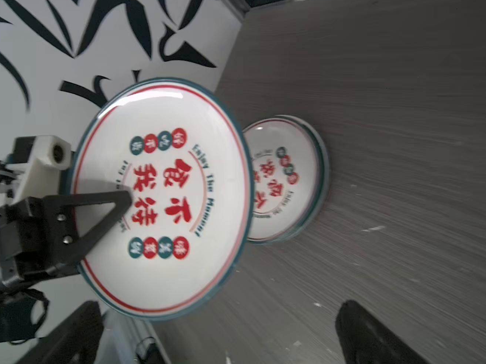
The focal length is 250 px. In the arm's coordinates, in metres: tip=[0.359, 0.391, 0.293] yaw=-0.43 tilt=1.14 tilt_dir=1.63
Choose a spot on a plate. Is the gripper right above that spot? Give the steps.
Plate: at (161, 146)
Spot straight below the gripper: (397, 306)
Gap right in the picture ≈ -0.111 m
Gap up in the picture ≈ 0.133 m
Picture right, in the arm's axes = (cos(yaw), sin(yaw)) = (cos(-0.43), sin(-0.43)) = (0.909, -0.417)
Picture up, in the arm's axes = (-sin(yaw), cos(yaw)) = (0.417, 0.909)
Move = gap right × picture right + gap up × picture up = -0.111 × (0.909, -0.417) + 0.133 × (0.417, 0.909) = (-0.045, 0.167) m
New position = tip + move = (0.359, 0.391) + (-0.045, 0.167) = (0.314, 0.558) m
Distance to move = √((-0.045)² + 0.167²) = 0.173 m
Lined up (within 0.02 m)? 0.173 ≥ 0.02, so no
